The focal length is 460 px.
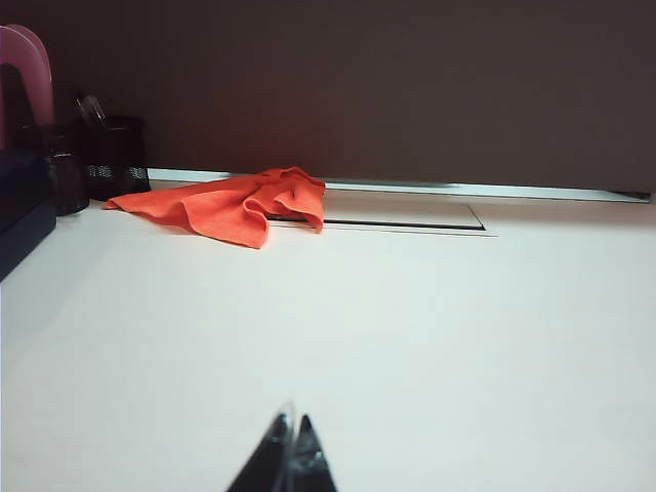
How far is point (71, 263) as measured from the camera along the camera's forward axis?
0.47 metres

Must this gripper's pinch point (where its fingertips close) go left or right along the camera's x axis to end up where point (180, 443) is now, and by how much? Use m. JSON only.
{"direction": "left", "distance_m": 0.086}

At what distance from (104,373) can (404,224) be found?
1.281 feet

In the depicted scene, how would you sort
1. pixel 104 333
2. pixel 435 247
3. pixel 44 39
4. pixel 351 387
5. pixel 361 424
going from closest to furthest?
pixel 361 424 → pixel 351 387 → pixel 104 333 → pixel 435 247 → pixel 44 39

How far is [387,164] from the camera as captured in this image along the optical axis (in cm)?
69.0

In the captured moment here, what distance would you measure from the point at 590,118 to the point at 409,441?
0.56 metres

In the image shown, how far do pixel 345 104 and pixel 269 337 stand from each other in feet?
1.27

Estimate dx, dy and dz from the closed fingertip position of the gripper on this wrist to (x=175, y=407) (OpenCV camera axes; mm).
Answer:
(-98, 68, 216)

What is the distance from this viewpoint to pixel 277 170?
26.45 inches

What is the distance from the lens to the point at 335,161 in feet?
2.26

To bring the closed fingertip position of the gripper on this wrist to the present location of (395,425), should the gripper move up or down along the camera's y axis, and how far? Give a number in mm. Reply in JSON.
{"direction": "down", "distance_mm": 79}

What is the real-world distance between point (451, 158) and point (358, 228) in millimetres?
200

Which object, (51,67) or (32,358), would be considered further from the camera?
(51,67)

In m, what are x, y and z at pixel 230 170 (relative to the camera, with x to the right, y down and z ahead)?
(-0.159, -0.115, 0.696)

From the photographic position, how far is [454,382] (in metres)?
0.34

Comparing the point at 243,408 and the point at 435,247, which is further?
the point at 435,247

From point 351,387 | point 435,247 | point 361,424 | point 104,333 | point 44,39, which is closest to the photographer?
point 361,424

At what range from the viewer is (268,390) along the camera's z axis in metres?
0.33

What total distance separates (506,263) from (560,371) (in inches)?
7.07

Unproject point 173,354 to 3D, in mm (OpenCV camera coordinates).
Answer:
(-125, 82, 358)

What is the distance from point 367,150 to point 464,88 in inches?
6.13

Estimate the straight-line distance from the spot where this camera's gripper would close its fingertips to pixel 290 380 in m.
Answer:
0.25

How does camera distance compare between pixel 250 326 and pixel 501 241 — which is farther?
pixel 501 241

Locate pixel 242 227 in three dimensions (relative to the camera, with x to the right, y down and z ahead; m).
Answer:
(-0.114, -0.024, 0.562)

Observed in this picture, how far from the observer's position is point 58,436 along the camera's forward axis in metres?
0.28

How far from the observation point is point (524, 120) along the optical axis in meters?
0.66

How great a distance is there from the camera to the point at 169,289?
439 mm
